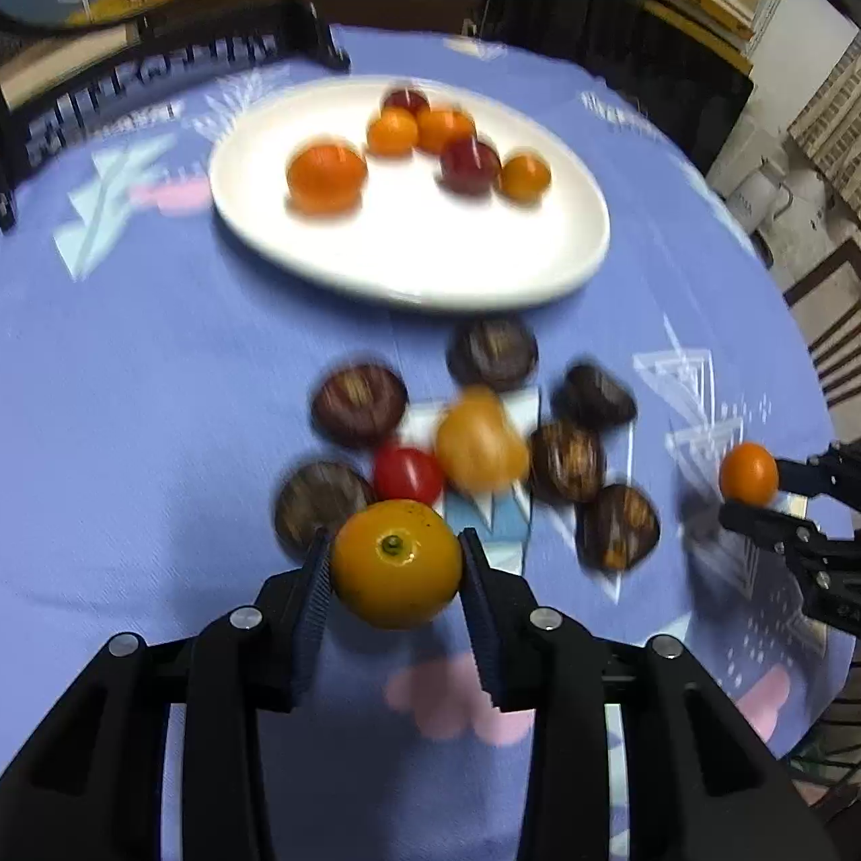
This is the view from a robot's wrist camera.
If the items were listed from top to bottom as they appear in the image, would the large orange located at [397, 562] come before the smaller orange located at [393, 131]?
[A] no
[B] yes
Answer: [A] no
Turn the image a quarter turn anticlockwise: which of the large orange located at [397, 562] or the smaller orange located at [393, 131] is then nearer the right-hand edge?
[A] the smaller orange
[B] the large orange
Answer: [B] the large orange
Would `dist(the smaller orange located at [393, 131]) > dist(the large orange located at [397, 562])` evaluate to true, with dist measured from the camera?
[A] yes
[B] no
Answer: [A] yes
